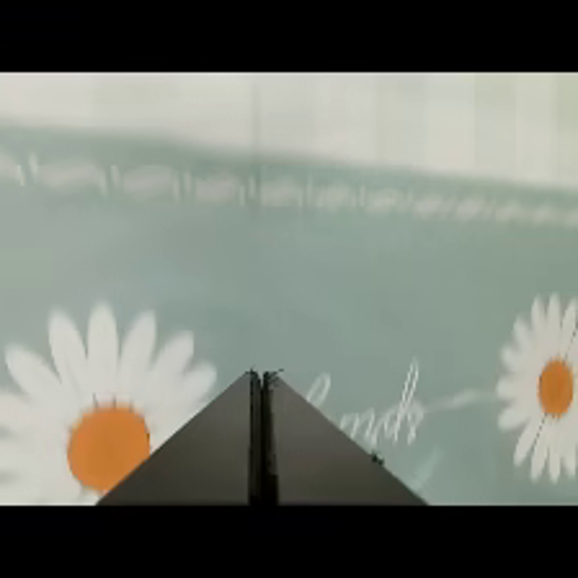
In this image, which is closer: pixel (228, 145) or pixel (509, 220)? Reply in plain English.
pixel (228, 145)

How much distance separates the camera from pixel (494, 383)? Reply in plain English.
That's 40cm.

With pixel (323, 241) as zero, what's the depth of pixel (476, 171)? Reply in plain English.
The gap is 6cm.

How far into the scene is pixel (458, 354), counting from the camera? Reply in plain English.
Roughly 39cm.

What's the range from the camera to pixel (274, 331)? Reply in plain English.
I'd estimate 32cm.

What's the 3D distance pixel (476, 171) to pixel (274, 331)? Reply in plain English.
roughly 18cm

